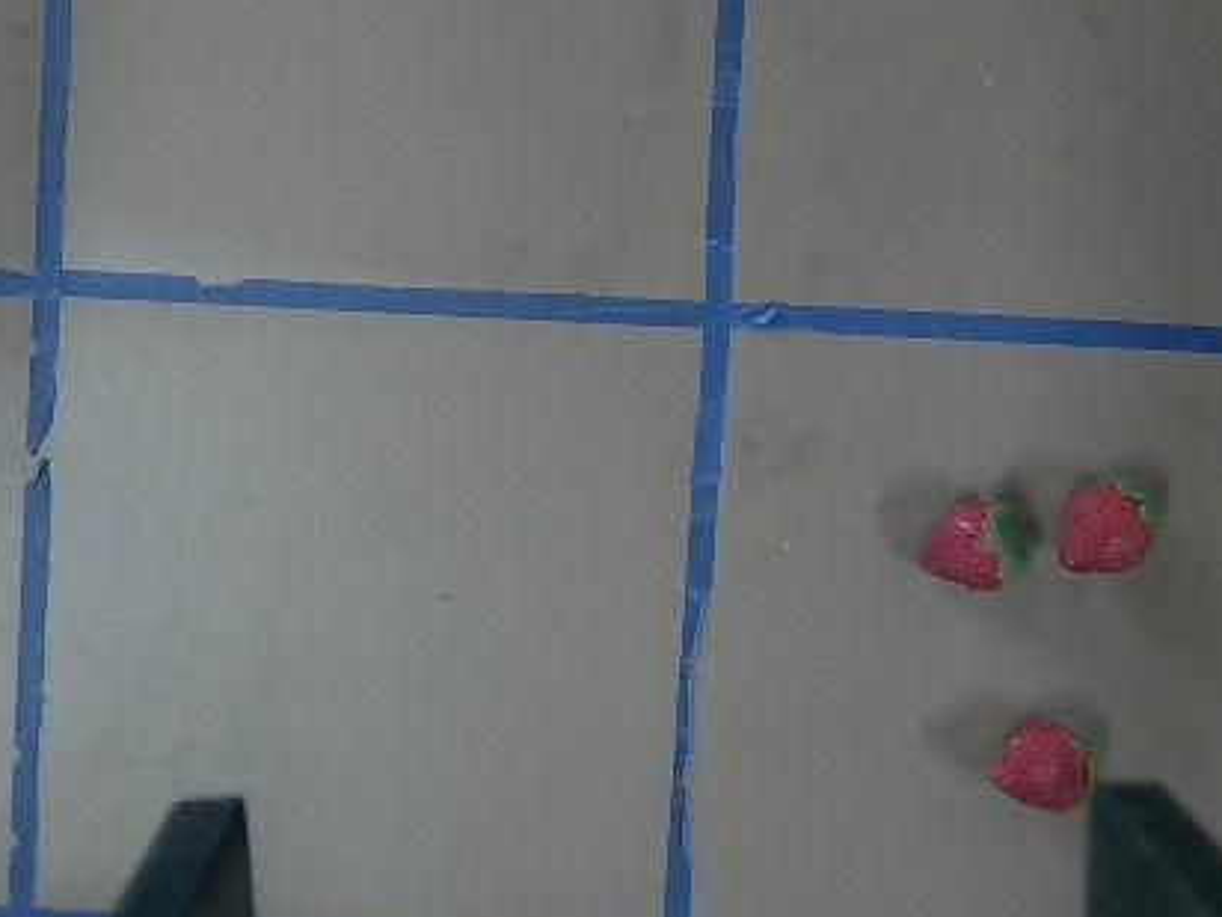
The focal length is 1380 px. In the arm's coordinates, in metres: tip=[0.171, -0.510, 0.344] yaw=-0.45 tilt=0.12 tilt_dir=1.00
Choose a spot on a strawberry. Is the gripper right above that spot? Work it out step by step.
Strawberry: pixel (977, 547)
Where the gripper would land: (587, 506)
Offset right in the picture ≈ 0.133 m
Offset up in the picture ≈ -0.015 m
Picture right, in the arm's axes = (cos(yaw), sin(yaw)) = (cos(-0.45), sin(-0.45)) = (0.900, -0.435)
Picture up, in the arm's axes = (-sin(yaw), cos(yaw)) = (0.435, 0.900)
Move = offset right × picture right + offset up × picture up = 0.133 × (0.900, -0.435) + (-0.015) × (0.435, 0.900) = (0.113, -0.071) m
Goal = tip + move = (0.171, -0.510) + (0.113, -0.071) = (0.284, -0.581) m
Length of the move = √(0.113² + (-0.071)²) = 0.133 m
Lined up (within 0.02 m)? 0.133 ≥ 0.02, so no
